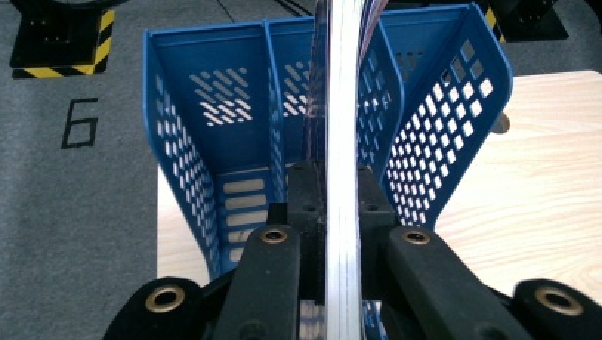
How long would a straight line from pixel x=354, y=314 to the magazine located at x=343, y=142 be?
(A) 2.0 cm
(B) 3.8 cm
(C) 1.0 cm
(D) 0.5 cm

(B)

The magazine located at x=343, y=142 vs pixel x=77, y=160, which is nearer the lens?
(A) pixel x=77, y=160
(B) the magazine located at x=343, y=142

(B)

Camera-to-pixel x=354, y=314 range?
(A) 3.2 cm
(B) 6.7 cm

(B)

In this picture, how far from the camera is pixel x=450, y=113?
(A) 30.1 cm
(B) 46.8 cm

(A)

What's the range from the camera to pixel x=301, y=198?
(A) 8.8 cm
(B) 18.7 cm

(A)

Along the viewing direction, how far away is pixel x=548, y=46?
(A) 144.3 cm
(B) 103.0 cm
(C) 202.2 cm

(A)

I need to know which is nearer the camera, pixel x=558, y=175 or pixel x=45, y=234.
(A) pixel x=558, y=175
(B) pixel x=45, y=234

(A)

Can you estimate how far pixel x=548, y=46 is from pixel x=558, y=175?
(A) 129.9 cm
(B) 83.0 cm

(A)

